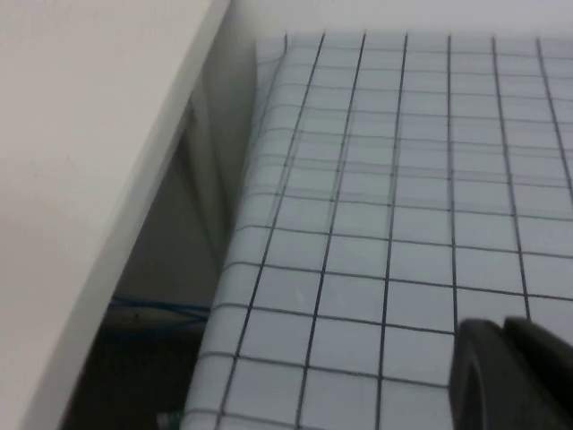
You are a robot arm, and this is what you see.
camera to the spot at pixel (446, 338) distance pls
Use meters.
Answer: The camera is 0.370 m from the spot at pixel (446, 338).
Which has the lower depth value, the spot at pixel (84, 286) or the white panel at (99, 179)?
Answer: The closer one is the spot at pixel (84, 286).
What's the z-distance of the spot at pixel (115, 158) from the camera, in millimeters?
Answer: Approximately 415 mm.
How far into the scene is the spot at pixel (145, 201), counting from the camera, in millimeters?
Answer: Estimated at 415 mm.
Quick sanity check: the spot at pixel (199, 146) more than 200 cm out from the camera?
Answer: No.
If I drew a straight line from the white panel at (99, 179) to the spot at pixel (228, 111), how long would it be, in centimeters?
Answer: The distance is about 39.9 cm.
